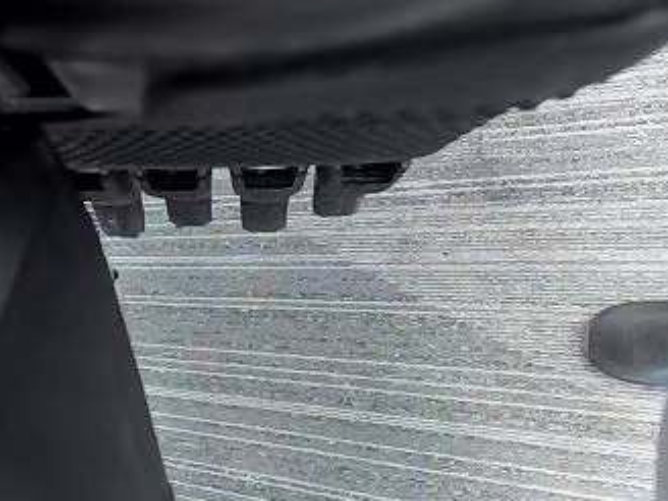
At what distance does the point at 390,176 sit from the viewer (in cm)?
10.5

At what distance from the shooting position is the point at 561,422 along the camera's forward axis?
1.949 feet

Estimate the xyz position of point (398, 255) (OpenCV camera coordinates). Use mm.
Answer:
(62, 7, 660)

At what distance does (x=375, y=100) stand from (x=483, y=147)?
593 millimetres

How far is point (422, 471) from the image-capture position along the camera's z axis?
63.1cm

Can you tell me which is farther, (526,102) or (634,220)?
(634,220)

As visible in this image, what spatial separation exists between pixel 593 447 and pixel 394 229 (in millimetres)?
273

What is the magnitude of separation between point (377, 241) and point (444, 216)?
7.0 centimetres

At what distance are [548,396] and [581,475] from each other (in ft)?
0.248

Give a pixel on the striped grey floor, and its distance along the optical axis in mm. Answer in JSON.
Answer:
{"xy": [475, 347], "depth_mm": 626}

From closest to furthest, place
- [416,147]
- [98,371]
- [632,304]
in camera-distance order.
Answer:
[98,371], [416,147], [632,304]

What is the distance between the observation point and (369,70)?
0.202 feet

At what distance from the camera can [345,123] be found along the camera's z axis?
0.071 metres

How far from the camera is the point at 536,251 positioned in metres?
0.615

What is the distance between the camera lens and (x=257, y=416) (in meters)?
0.699

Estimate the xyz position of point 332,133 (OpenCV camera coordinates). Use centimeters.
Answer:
(-0.1, -1.3, 7.3)

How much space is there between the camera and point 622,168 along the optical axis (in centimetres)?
60.0

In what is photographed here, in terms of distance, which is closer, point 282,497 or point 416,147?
point 416,147
